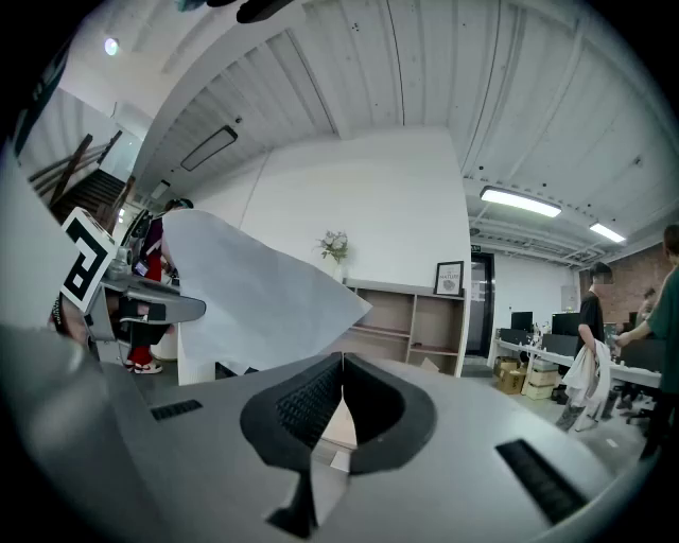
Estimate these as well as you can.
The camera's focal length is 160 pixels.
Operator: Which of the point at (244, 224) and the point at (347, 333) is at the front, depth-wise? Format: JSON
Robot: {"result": "point at (347, 333)"}
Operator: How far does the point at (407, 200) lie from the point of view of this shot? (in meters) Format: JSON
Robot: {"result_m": 1.05}
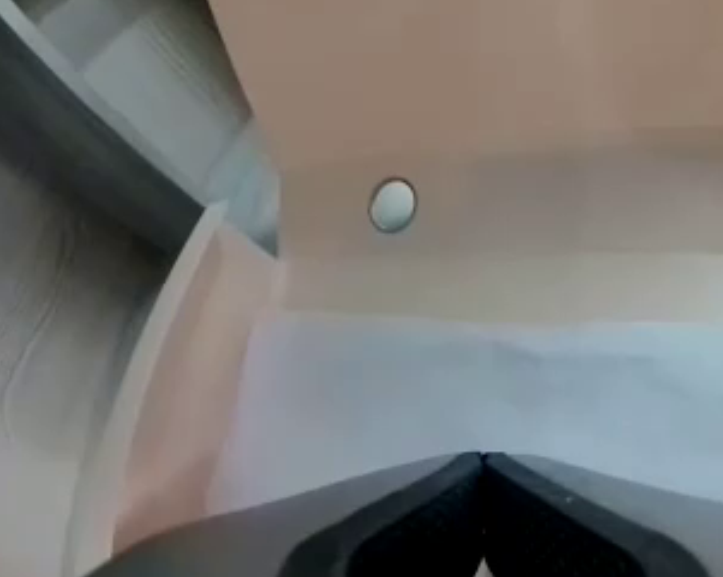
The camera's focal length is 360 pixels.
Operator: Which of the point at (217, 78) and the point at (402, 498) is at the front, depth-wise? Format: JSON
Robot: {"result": "point at (402, 498)"}
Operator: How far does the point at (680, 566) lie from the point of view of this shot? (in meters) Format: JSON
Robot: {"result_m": 0.04}
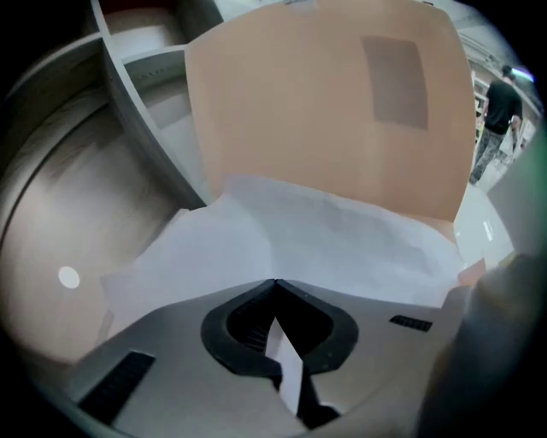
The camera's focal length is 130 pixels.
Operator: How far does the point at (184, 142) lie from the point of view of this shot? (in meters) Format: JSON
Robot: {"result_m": 0.26}
